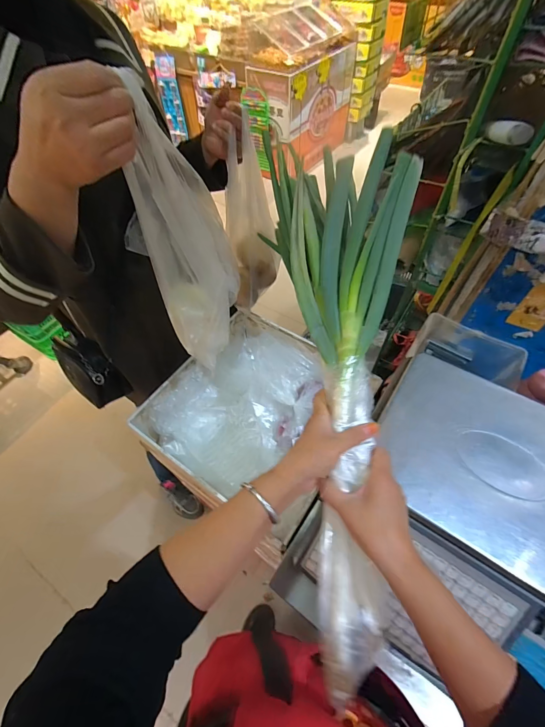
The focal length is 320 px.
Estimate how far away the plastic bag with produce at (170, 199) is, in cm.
44.3
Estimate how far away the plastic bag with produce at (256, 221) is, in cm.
68.4
